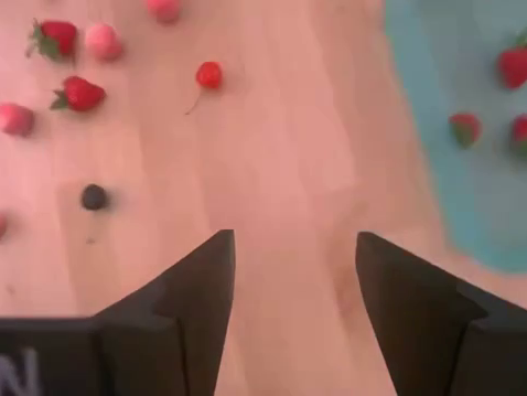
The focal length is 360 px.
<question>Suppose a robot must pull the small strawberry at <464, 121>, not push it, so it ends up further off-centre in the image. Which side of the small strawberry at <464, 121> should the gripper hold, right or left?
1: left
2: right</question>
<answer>2: right</answer>
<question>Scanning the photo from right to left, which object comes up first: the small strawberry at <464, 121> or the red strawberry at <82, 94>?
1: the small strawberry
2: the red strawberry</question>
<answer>1: the small strawberry</answer>
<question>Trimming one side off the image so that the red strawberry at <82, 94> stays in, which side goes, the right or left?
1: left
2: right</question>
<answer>2: right</answer>
